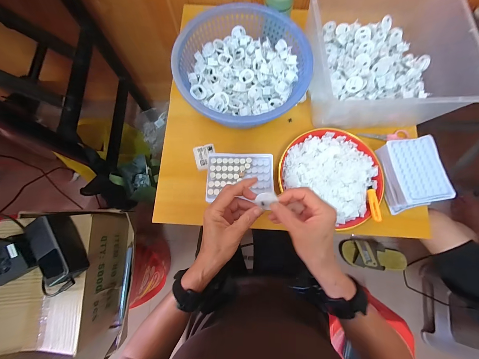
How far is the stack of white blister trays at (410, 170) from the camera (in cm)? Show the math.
Edge pixels: (404, 138), (423, 205)
Actual size across the view ≈ 14.5 cm
Size in pixels = √((423 − 404)² + (205 − 138)²) = 70 px
Focal length ≈ 210 px
Depth = focal length × actual size / size in pixels = 210 × 14.5 / 70 = 43.5 cm
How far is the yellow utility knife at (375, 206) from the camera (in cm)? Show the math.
Edge pixels: (369, 187), (378, 222)
Actual size across the view ≈ 7.3 cm
Size in pixels = √((378 − 369)² + (222 − 187)²) = 36 px
Depth = focal length × actual size / size in pixels = 210 × 7.3 / 36 = 42.6 cm
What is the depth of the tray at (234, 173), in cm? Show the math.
Edge pixels: (206, 177), (273, 177)
Actual size across the view ≈ 13.0 cm
Size in pixels = 273 − 206 = 67 px
Depth = focal length × actual size / size in pixels = 210 × 13.0 / 67 = 40.7 cm
